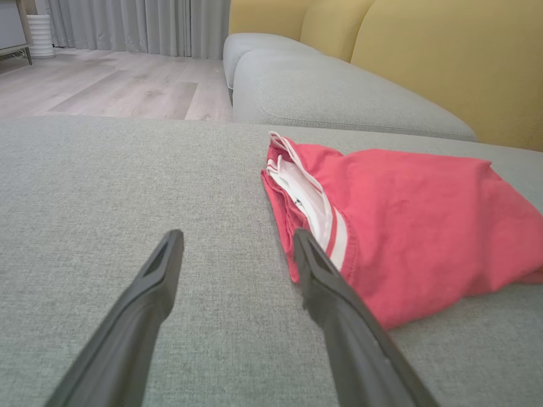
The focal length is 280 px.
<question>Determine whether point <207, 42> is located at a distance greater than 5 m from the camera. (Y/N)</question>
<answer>N</answer>
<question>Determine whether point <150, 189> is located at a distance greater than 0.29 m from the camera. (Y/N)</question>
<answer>N</answer>
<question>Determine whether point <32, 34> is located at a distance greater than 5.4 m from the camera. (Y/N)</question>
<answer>N</answer>
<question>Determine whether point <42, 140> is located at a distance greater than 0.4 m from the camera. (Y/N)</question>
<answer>N</answer>
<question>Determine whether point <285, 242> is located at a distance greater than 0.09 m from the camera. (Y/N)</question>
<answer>Y</answer>
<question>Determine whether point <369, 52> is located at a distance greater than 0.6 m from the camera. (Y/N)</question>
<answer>Y</answer>
